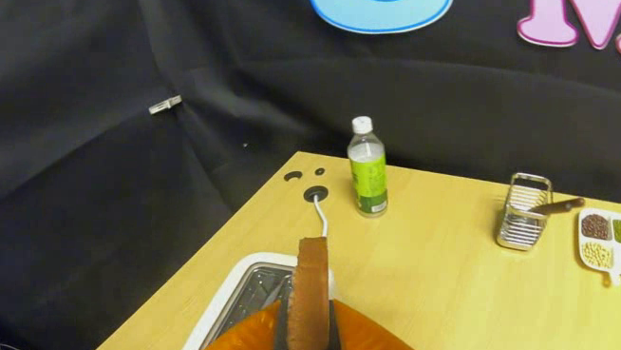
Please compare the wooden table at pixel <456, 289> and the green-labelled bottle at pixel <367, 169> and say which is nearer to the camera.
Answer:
the wooden table
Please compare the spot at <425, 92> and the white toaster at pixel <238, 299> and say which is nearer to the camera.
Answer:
the white toaster at pixel <238, 299>
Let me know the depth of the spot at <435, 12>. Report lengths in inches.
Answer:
around 17.8in
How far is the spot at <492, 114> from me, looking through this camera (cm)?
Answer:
around 53.4cm
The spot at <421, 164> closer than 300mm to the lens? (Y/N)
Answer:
N
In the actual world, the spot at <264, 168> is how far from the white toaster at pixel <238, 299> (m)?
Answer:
around 0.702m
